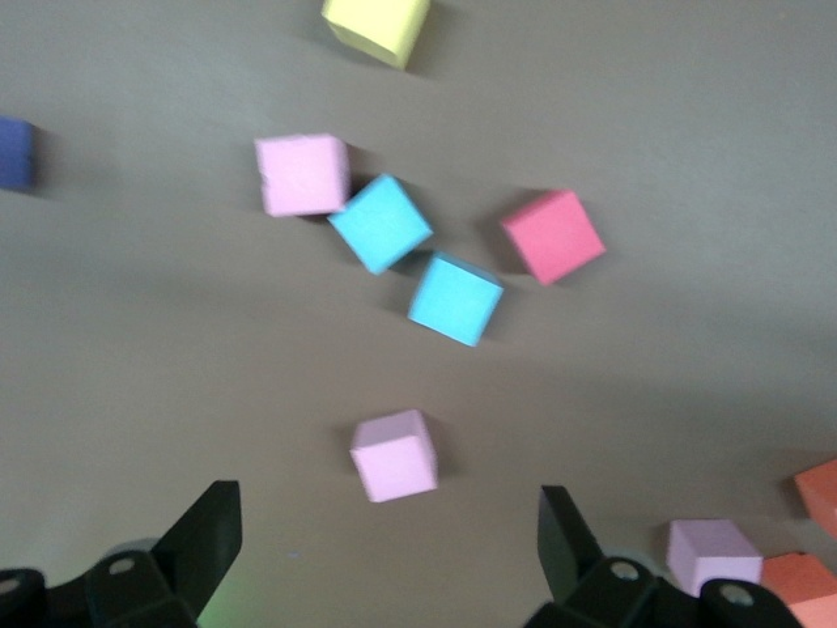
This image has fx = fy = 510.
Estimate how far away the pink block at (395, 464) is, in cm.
50.4
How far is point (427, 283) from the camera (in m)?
0.438
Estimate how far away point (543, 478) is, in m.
0.547
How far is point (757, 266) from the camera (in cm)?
48.3
